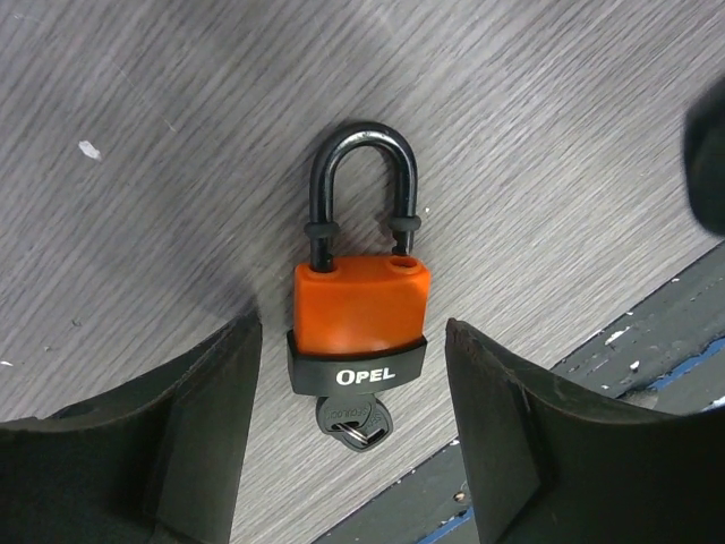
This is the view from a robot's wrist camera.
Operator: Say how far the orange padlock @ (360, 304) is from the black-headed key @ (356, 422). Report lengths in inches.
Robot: about 2.4 inches
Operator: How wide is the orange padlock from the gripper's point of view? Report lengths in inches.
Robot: about 1.7 inches
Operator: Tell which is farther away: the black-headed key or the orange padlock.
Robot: the black-headed key
